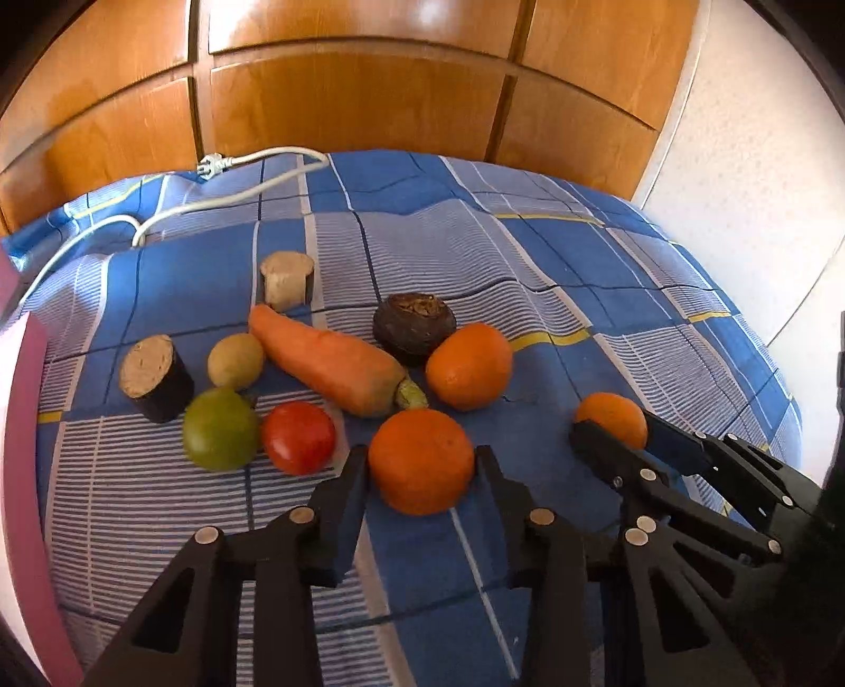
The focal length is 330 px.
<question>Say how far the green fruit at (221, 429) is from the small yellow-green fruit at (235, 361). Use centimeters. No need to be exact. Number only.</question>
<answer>4</answer>
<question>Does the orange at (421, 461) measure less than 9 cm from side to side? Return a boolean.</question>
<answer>True</answer>
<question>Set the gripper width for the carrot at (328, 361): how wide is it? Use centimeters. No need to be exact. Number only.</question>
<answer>3</answer>
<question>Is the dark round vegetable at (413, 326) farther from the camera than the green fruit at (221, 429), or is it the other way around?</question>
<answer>dark round vegetable</answer>
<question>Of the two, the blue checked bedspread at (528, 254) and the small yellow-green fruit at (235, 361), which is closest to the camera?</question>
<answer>small yellow-green fruit</answer>
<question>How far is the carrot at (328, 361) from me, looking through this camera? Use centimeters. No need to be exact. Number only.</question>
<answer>13</answer>
